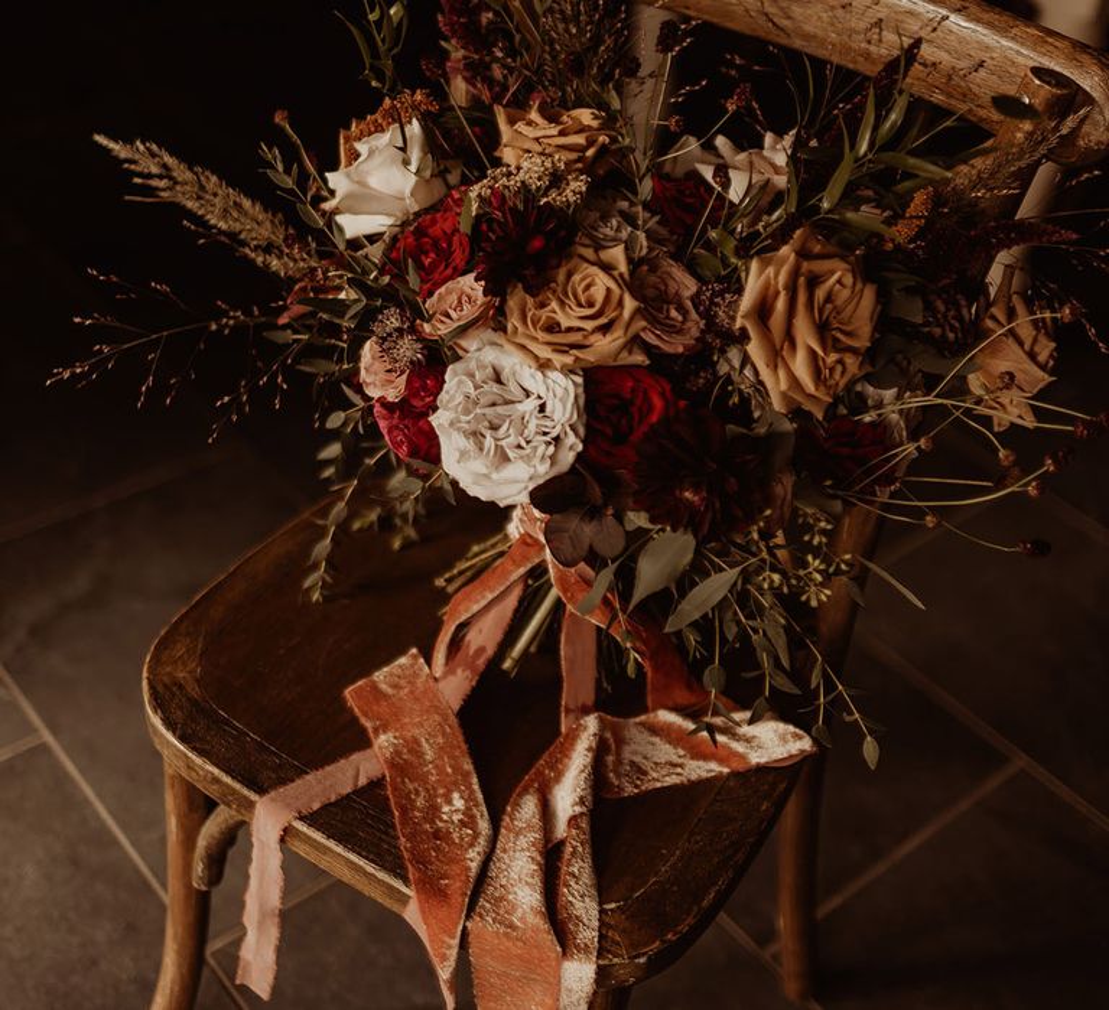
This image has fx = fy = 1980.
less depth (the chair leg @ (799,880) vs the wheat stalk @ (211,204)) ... the wheat stalk
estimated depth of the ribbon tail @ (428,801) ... 1.18 metres
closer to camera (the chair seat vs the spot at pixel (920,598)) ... the chair seat
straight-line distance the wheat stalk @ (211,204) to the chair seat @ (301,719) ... 0.33 metres
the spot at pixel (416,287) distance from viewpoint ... 1.07 metres
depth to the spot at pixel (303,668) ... 1.26 metres
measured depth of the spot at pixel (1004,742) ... 1.79 metres
